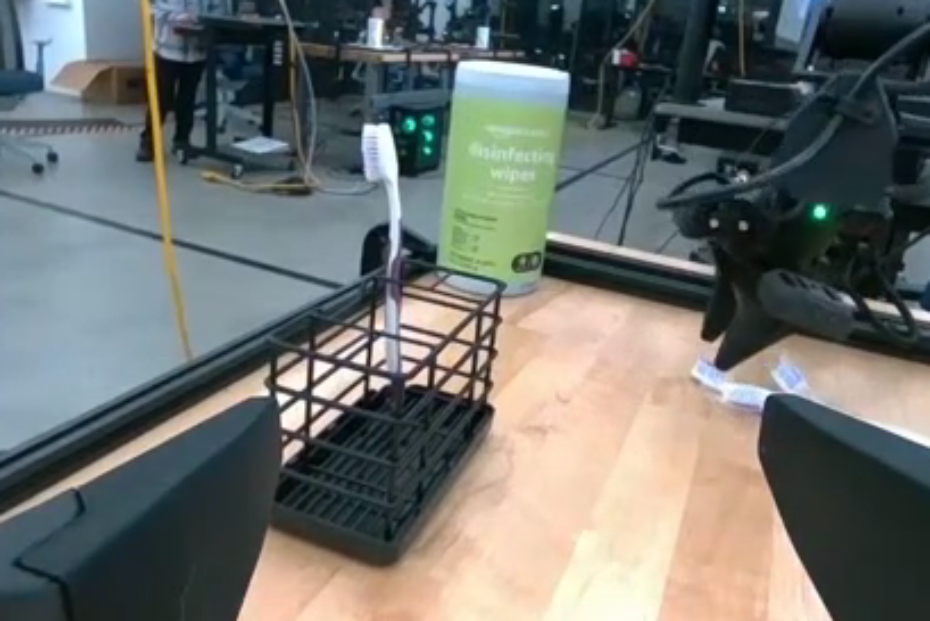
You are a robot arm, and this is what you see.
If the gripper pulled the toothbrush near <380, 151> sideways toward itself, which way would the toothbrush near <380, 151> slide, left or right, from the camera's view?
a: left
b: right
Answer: b
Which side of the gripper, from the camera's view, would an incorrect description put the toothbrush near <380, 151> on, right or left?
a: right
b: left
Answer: a
